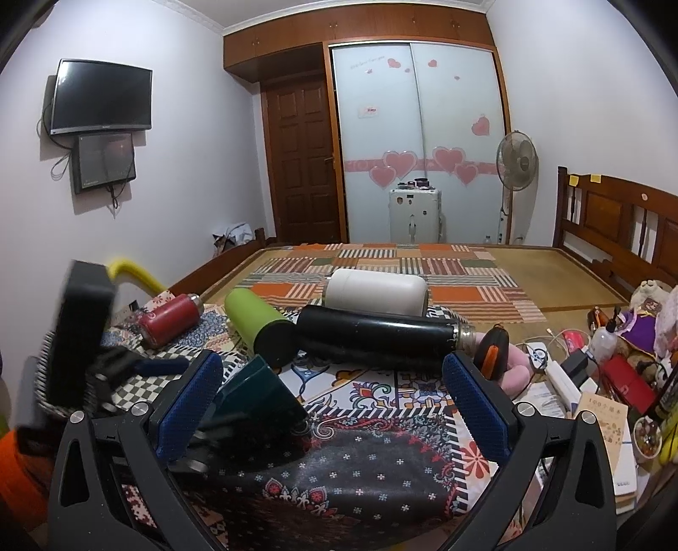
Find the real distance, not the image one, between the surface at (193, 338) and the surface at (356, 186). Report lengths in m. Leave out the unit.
2.00
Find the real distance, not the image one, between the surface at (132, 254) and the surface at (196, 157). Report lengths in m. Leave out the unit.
0.96
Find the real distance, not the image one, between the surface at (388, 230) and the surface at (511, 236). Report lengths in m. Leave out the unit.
1.09
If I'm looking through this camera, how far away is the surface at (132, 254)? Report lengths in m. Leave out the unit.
1.18
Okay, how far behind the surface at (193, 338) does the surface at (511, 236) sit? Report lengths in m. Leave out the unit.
1.41
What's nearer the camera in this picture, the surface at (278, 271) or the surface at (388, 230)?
surface at (278, 271)
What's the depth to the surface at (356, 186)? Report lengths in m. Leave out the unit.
2.12
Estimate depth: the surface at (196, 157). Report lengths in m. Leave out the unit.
1.69
